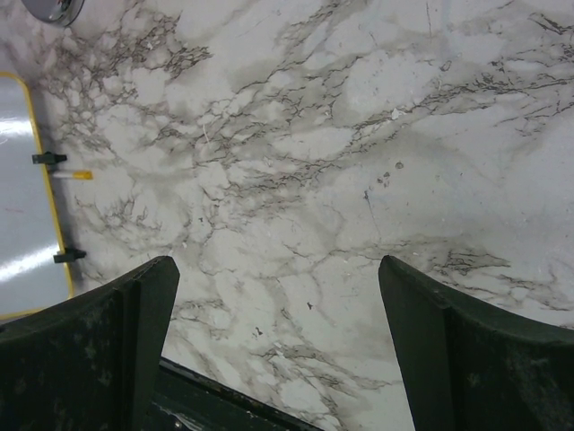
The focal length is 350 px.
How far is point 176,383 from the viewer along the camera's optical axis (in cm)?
49.1

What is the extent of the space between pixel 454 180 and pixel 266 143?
0.163 m

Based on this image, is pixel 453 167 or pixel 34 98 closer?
pixel 453 167

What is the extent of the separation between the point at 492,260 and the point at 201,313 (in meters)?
0.322

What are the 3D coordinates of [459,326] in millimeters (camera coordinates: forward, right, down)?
(78, 38, 24)

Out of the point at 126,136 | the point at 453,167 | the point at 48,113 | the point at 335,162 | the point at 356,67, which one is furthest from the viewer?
the point at 48,113

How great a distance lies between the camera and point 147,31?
1.229 feet

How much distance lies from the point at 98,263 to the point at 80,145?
6.98 inches

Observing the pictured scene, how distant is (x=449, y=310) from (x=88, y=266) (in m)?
0.593

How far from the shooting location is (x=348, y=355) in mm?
326

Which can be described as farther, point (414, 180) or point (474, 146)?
point (414, 180)

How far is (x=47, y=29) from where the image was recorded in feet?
1.553

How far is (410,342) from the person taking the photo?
0.111 meters

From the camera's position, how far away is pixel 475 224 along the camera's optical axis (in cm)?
24.5

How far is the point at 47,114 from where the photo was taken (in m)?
0.521

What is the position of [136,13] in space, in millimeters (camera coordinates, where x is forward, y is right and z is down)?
(377, -166, -221)

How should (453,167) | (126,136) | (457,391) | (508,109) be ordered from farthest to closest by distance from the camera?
(126,136) > (453,167) > (508,109) > (457,391)

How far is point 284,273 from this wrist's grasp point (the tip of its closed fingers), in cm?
19.9

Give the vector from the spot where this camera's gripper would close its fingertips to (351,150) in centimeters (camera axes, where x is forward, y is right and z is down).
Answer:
(13.3, 5.5, -7.4)

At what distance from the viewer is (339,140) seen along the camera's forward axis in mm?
285

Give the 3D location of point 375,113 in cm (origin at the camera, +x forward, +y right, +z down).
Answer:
(26.6, 6.5, -7.9)

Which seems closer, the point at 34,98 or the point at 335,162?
the point at 335,162

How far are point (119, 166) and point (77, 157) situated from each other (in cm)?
10.1

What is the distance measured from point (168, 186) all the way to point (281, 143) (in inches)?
6.57

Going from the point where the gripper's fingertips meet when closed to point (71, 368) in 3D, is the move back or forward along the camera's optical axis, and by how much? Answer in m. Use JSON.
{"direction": "back", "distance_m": 0.072}

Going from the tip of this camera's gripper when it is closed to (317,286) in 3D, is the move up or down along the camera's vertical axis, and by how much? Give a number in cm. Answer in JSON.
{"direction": "down", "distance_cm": 4.5}

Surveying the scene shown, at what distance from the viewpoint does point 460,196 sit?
9.70 inches
